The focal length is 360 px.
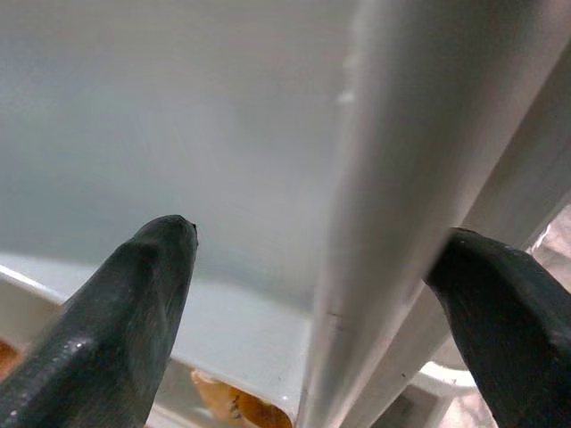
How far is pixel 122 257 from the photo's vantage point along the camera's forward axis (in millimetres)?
70

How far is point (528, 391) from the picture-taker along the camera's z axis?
6.3cm

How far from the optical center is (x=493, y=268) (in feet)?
0.235

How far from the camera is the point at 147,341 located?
0.068 m

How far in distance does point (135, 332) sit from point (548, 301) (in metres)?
0.072

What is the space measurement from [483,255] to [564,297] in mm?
15

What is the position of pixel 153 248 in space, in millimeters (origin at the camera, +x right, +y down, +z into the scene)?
(-27, 8, 75)

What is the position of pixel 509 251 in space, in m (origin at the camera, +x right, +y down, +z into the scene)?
(0.048, 0.009, 0.077)

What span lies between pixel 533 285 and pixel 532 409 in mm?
21

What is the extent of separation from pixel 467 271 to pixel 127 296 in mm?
70

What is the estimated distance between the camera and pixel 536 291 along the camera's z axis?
6.5cm

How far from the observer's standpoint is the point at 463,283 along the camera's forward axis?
8.1cm

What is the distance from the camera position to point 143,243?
0.076 metres

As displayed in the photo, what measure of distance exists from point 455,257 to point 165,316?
67mm

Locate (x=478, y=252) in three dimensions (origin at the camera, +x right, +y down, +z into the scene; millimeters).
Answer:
(42, 9, 77)

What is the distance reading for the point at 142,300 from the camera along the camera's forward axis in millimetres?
65

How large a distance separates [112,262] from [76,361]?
20 millimetres

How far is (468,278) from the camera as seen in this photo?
0.079 meters
